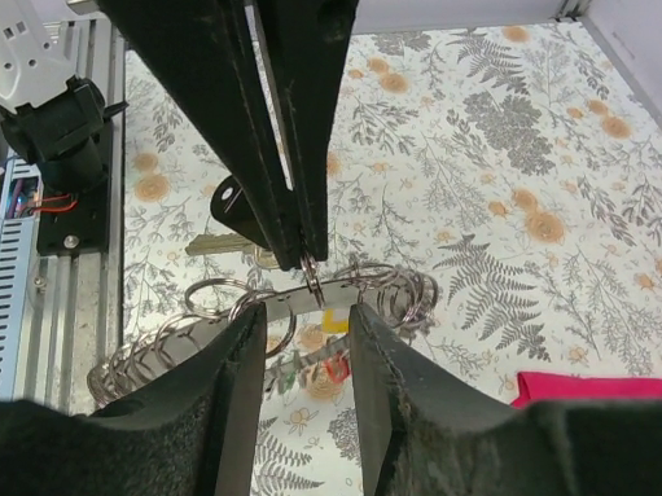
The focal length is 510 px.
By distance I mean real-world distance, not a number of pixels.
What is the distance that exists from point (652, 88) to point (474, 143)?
1.015 feet

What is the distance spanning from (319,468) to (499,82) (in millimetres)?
569

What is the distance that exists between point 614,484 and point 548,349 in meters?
0.523

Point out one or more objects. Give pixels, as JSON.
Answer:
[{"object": "plain brass key", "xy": [216, 244]}]

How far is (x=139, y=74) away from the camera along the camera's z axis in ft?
2.194

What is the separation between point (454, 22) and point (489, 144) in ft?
1.046

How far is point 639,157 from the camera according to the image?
665 mm

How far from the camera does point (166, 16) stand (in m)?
0.084

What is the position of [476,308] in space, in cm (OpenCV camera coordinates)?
(14.8, 6.2, 52.4)

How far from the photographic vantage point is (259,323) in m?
0.129

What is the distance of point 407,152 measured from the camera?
2.078 feet

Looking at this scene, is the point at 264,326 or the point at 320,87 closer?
the point at 320,87

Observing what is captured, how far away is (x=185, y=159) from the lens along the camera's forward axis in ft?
1.955

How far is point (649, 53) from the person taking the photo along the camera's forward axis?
2.452 feet

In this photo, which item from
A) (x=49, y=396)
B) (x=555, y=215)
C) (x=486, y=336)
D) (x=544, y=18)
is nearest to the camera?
(x=49, y=396)

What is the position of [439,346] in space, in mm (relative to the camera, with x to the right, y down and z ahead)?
(105, 96, 498)

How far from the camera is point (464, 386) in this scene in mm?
86

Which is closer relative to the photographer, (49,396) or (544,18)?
(49,396)
